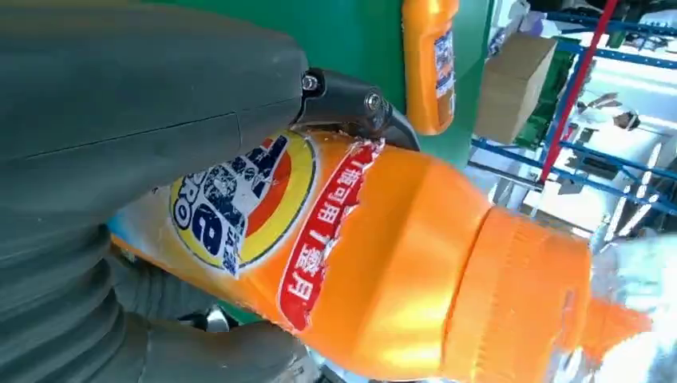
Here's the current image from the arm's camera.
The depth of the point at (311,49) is 14.2 in.
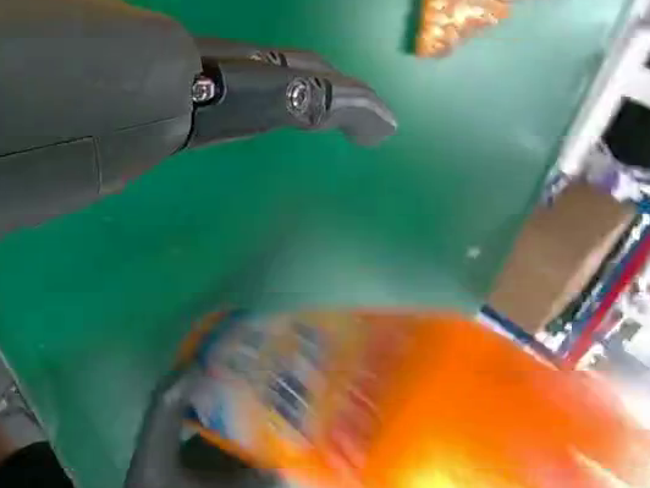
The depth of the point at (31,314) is 11.0 in.
